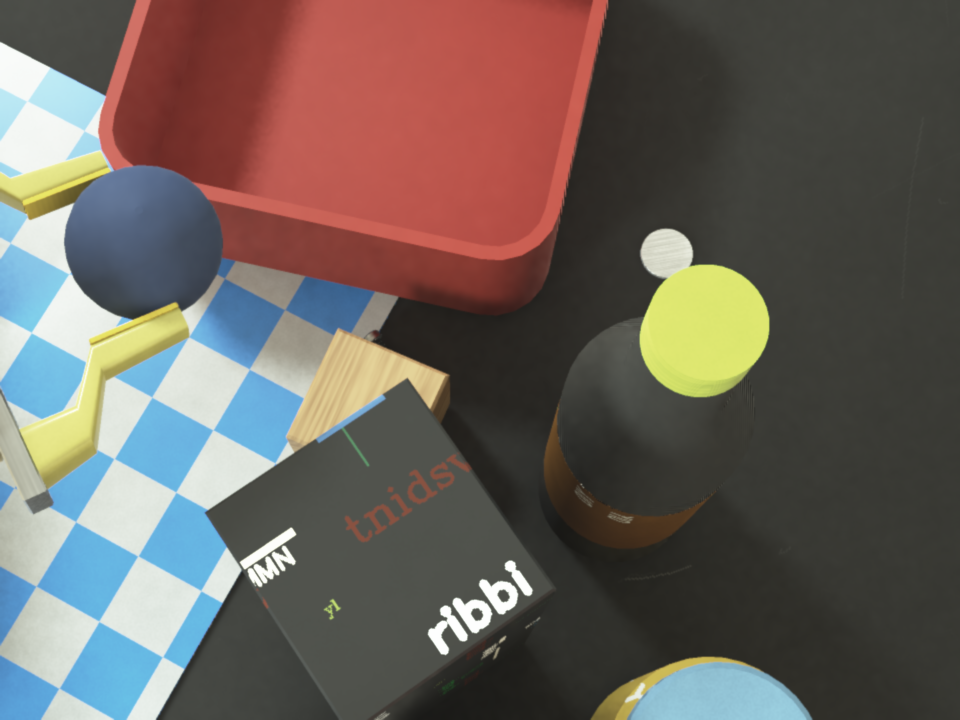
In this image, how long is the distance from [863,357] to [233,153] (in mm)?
277

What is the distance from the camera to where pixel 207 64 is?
2.036ft

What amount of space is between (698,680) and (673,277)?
0.469 ft

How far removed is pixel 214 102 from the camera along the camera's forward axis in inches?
24.25

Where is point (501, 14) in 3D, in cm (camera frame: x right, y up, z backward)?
(0.9, 15.1, -62.9)

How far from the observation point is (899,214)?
613 millimetres

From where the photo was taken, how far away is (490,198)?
0.61 metres

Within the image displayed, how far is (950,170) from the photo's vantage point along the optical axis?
24.35 inches

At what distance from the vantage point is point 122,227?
1.154ft

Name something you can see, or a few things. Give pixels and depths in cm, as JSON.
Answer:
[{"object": "box", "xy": [385, 561], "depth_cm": 37.9}, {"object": "bottle", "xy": [654, 416], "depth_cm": 39.8}]

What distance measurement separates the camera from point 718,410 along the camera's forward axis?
39.6 centimetres

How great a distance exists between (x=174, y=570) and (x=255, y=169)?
17.0cm

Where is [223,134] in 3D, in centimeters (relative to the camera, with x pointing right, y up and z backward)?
(-10.9, 9.6, -61.2)

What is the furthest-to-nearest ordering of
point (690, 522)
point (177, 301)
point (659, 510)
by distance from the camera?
point (690, 522) > point (659, 510) > point (177, 301)

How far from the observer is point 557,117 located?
2.022 feet

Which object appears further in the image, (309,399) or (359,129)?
(359,129)

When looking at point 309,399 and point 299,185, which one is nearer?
point 309,399

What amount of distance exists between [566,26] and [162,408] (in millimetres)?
238
